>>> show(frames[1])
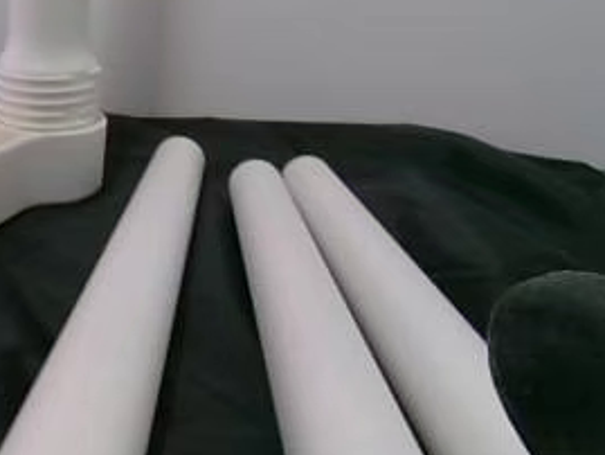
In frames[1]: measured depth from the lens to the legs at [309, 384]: 223 millimetres
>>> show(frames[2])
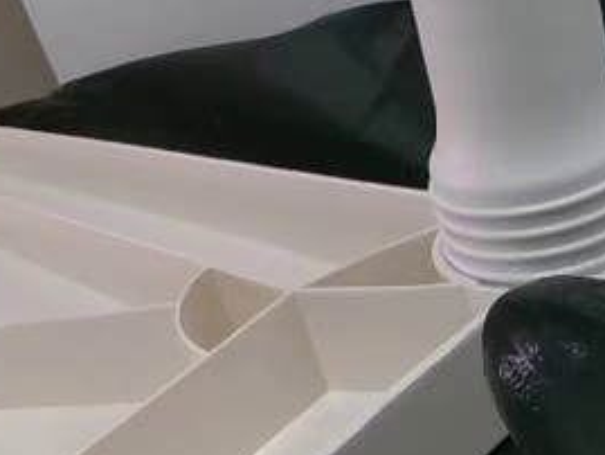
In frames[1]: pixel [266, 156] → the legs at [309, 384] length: 288 millimetres
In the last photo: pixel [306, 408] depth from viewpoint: 195 millimetres
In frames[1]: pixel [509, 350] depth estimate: 101 millimetres
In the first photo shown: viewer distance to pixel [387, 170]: 496 millimetres
